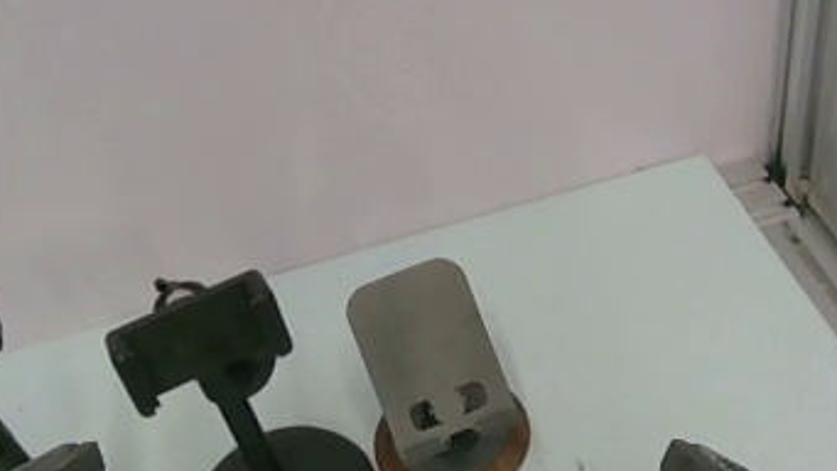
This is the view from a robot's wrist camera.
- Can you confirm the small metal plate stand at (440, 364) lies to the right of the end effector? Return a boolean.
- True
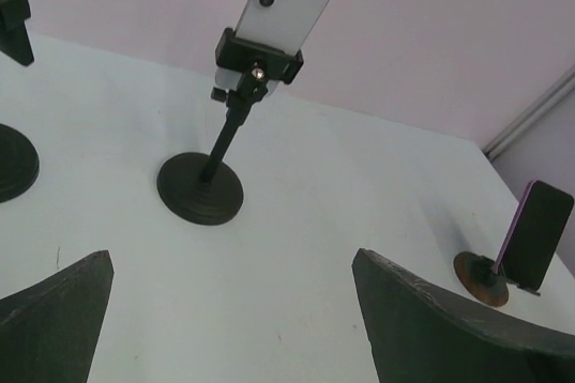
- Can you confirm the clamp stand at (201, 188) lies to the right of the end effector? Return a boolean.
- False
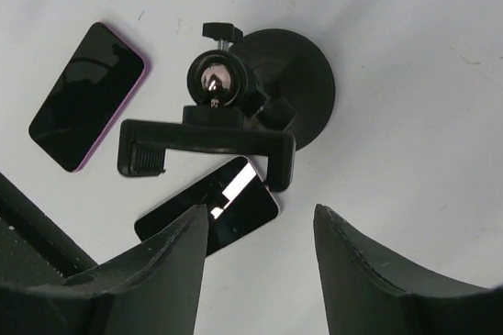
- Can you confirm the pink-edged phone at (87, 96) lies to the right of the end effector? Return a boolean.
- False
